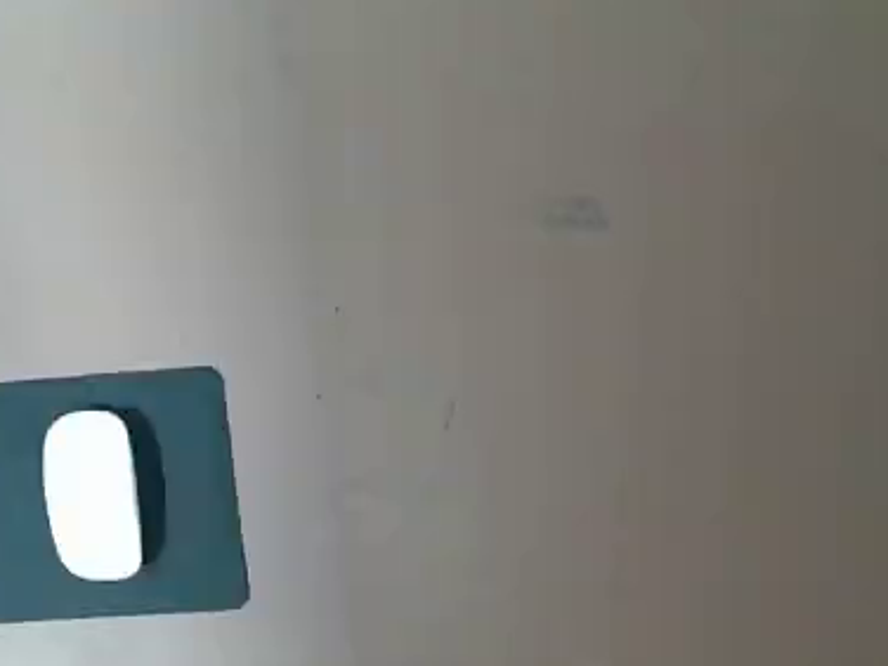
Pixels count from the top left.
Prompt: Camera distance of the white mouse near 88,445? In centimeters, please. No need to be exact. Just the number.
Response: 59

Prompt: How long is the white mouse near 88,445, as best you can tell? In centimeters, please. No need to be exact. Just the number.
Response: 11

